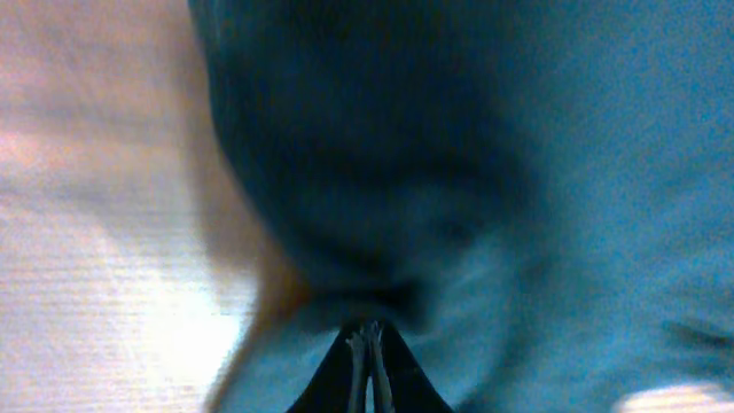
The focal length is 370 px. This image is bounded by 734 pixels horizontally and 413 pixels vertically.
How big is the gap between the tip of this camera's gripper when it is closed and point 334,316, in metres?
0.013

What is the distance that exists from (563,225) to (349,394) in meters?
0.076

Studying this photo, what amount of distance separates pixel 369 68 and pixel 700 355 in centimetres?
14.3

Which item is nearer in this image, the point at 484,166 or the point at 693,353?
the point at 484,166

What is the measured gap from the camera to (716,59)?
9.0 cm

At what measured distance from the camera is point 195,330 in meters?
0.102

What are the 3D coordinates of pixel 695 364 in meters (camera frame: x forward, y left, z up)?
(0.125, -0.110, -0.053)

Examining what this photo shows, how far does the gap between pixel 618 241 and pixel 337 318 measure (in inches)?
3.30

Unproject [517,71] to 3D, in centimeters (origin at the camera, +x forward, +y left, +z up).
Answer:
(8.7, -3.5, 3.2)

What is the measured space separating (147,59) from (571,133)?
10.2cm

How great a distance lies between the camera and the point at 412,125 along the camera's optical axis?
90mm

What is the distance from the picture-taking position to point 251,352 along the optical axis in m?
0.106

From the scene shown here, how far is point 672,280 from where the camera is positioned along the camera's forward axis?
11.3cm

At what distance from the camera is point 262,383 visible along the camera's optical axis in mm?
110

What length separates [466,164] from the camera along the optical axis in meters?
0.095

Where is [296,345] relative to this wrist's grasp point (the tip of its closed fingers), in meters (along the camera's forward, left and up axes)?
(0.011, 0.020, -0.006)

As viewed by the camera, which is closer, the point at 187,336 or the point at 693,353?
the point at 187,336

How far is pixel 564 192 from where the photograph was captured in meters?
0.100

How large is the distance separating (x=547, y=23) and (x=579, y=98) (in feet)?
0.066

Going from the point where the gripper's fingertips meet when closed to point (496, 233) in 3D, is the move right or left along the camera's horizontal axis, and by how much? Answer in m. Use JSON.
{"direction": "right", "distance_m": 0.036}

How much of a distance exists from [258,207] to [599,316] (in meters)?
0.108

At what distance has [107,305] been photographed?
0.097 m

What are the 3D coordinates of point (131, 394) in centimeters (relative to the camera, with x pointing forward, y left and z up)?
(10.5, 6.8, -5.4)

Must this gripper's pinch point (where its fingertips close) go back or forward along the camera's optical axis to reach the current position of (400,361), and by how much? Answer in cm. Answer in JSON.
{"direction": "back", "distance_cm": 2.5}

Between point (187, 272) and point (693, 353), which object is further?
point (693, 353)
